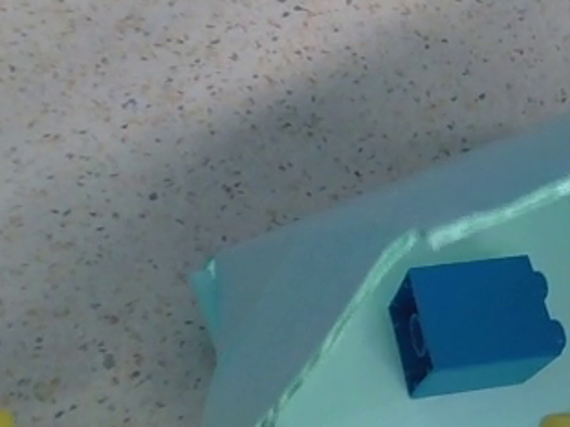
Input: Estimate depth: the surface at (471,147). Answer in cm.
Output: 28.0 cm
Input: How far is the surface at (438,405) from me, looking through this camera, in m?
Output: 0.233 m
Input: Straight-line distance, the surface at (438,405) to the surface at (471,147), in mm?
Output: 102 mm
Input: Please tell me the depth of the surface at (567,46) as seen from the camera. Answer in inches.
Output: 12.0 in
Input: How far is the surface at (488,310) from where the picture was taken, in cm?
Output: 21.1 cm
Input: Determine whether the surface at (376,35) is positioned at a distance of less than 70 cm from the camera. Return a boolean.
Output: true
